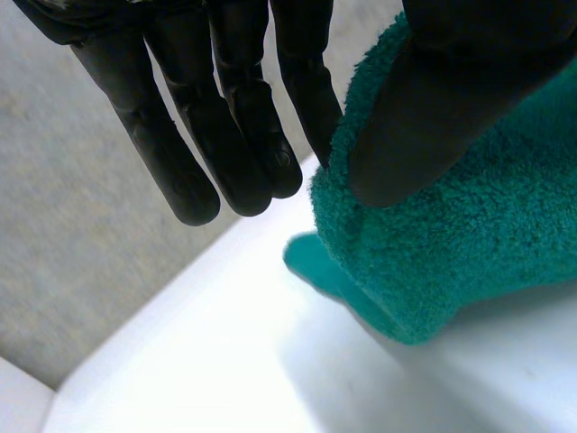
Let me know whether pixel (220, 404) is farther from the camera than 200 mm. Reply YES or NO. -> YES
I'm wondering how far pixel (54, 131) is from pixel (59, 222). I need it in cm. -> 15.7 cm
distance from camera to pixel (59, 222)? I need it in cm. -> 62.1 cm
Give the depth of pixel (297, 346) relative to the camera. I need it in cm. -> 33.4 cm
